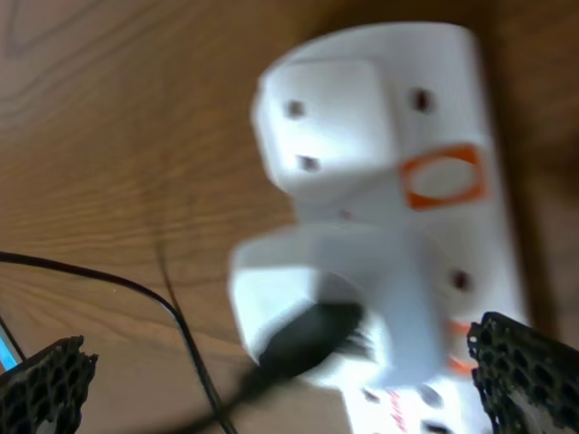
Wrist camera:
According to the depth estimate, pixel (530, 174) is 12 centimeters from the camera.
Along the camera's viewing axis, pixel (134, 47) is 21 centimeters out.
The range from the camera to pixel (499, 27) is 12 centimeters.
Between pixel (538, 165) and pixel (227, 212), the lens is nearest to pixel (538, 165).
